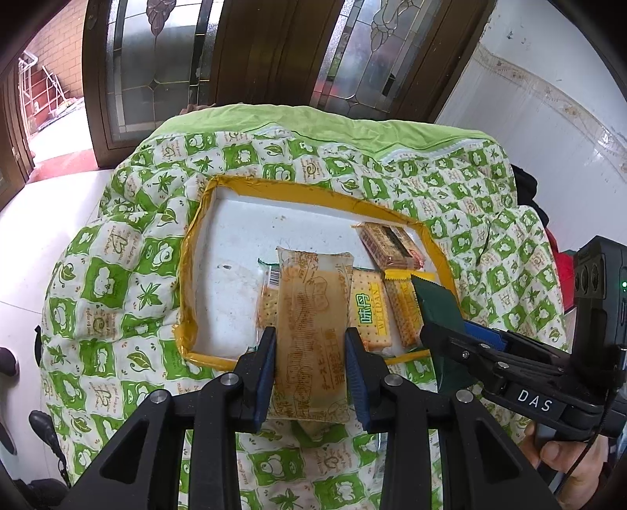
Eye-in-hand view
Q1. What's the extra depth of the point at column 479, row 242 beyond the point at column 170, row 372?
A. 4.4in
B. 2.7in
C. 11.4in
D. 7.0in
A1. D

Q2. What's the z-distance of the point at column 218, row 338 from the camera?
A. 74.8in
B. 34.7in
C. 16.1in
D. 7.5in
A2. D

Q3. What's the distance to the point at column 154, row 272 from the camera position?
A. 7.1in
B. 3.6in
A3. A

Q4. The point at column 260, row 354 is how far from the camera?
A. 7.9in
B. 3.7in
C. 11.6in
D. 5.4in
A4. B

